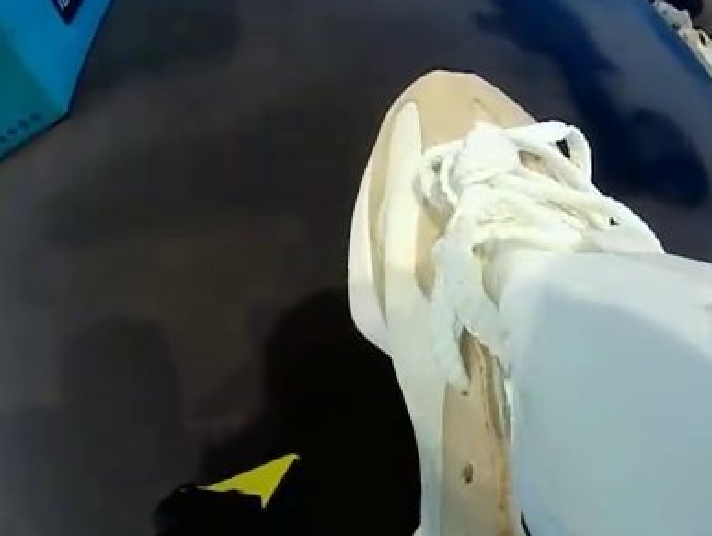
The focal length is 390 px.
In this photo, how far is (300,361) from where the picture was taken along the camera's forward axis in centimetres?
17.0

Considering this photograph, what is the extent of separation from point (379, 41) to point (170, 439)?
0.273 meters

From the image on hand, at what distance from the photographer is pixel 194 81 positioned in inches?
9.02

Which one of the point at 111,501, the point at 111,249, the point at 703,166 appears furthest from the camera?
the point at 703,166

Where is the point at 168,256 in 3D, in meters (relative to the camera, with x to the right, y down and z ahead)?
(-0.098, -0.008, 0.187)

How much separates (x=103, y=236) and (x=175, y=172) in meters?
0.056

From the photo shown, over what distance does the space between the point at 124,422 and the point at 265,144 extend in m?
0.166

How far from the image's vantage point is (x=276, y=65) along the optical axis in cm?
23.2

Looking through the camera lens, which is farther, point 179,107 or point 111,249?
point 179,107

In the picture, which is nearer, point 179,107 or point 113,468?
point 113,468

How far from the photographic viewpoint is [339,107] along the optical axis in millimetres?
218

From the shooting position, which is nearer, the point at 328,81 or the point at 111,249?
the point at 111,249

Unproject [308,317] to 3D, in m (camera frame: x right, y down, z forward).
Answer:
(-0.022, 0.023, 0.177)

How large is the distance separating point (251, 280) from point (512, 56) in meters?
0.237

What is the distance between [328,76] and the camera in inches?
8.96

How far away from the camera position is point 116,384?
0.165m

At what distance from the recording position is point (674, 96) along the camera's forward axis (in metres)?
0.242

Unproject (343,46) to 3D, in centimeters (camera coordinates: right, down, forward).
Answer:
(-1.2, -15.3, 23.8)

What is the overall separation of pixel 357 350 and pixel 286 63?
191 millimetres

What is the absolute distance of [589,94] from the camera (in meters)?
0.231

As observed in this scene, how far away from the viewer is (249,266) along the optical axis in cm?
18.5

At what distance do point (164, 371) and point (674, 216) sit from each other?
32.3 centimetres

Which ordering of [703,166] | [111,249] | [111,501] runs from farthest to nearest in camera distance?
[703,166] > [111,249] > [111,501]
